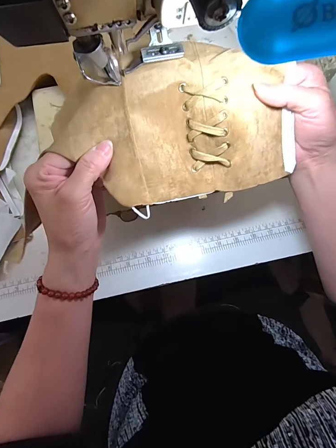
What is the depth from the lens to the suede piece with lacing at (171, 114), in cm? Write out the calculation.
Edges: (49, 150), (291, 113)
Physical size across the line of sight ≈ 21.8 cm
Apparent size = √((291 - 49)² + (150 - 113)²) = 245 px
Focal length ≈ 270 px
Distance = focal length × physical size / apparent size = 270 × 21.8 / 245 = 24.0 cm
